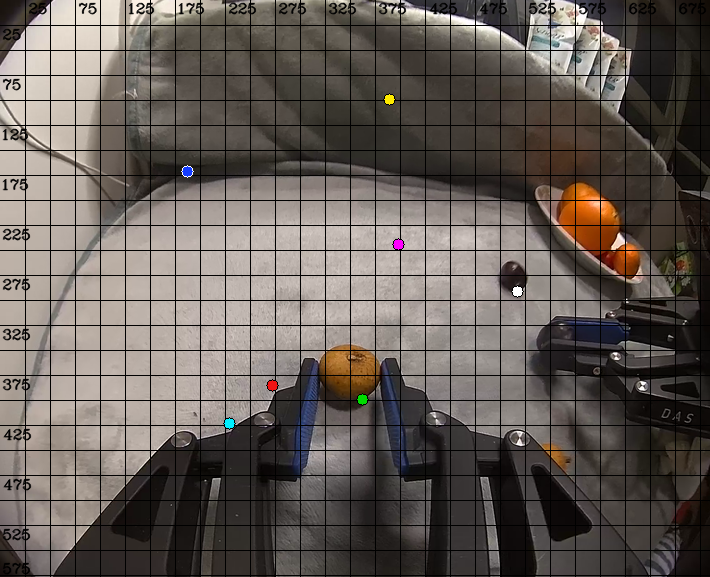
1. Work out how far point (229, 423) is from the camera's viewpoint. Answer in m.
0.106 meters
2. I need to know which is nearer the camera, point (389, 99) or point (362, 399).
Point (362, 399)
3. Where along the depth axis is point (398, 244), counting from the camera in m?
0.205 meters
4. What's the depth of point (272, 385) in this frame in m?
0.123 meters
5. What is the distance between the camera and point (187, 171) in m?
0.231 meters
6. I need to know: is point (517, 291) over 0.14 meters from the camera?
Yep
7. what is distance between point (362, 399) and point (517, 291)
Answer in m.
0.143 meters
